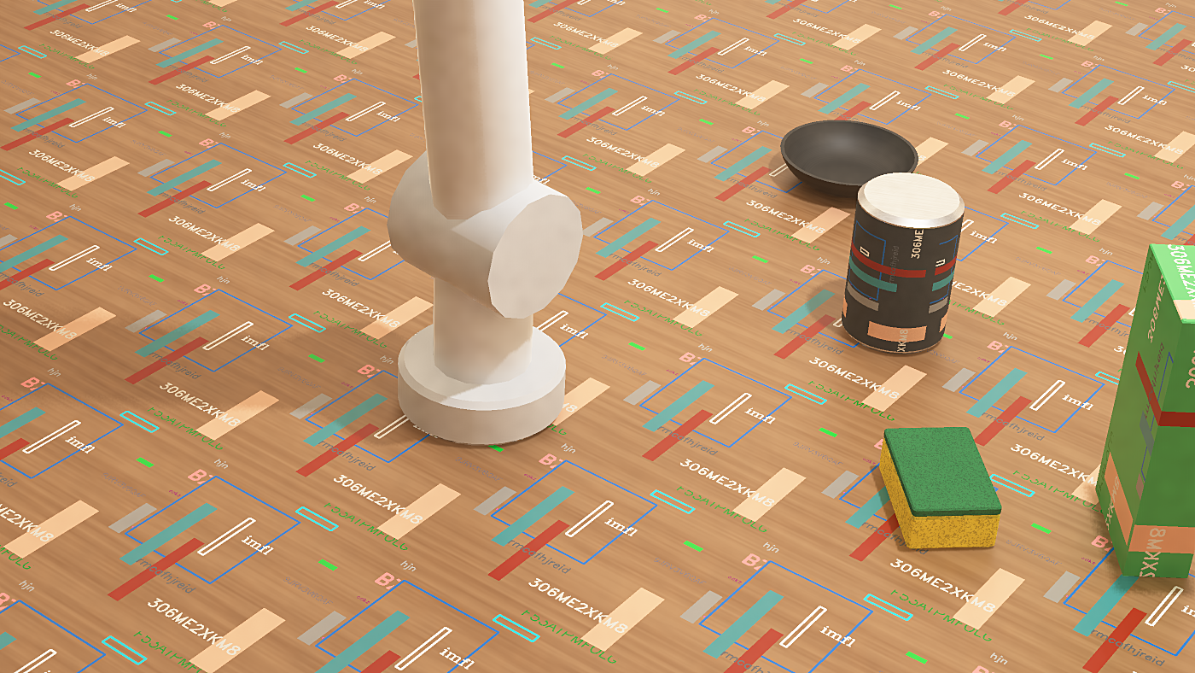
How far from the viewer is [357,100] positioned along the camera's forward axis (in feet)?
5.858

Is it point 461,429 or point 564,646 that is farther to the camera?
point 461,429

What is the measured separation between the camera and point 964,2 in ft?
6.619

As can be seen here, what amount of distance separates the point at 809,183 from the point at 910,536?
1.423 ft

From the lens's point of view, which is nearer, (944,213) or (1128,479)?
(1128,479)

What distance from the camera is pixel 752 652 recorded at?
48.28 inches

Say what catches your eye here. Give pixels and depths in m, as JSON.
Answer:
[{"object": "box", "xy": [1155, 425], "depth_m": 1.245}, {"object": "can", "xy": [901, 262], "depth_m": 1.453}]

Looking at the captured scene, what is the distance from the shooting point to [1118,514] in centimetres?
131.6

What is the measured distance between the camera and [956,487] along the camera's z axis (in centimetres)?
131.7

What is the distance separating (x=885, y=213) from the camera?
1444 mm

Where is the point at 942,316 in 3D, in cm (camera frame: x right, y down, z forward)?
(24.3, -1.4, 149.4)

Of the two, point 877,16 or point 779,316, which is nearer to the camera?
point 779,316

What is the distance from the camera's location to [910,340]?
4.880 ft

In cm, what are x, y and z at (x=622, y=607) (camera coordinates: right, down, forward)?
(1.5, 16.0, 125.4)

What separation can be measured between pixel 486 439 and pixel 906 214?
0.326m

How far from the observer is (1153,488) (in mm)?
1264

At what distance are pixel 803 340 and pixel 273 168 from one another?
1.506 ft

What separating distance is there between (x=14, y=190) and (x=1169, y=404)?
35.10 inches
